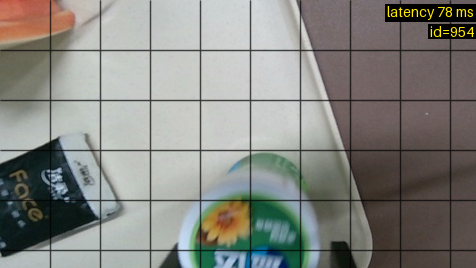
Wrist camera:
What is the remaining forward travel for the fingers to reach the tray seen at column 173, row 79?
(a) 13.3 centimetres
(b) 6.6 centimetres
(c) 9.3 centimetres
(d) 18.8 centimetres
(b) 6.6 centimetres
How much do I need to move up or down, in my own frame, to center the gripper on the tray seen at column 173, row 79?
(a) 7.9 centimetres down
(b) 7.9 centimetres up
(b) 7.9 centimetres up
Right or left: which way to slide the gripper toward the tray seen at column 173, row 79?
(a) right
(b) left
(b) left
